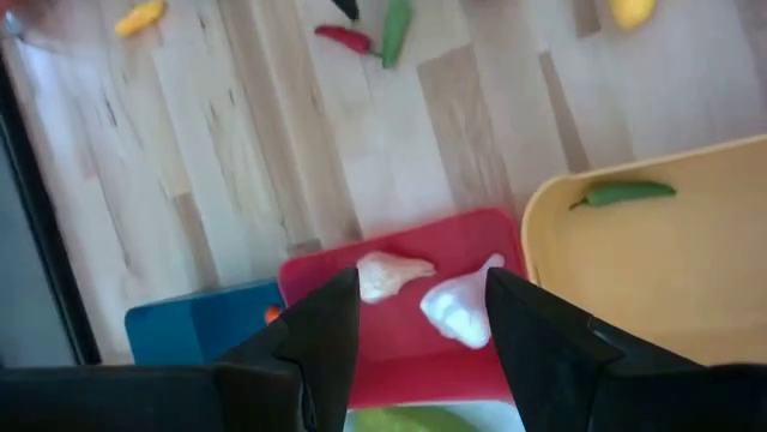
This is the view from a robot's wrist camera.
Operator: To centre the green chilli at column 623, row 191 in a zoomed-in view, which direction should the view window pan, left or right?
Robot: right
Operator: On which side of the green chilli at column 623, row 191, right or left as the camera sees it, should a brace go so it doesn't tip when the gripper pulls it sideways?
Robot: left
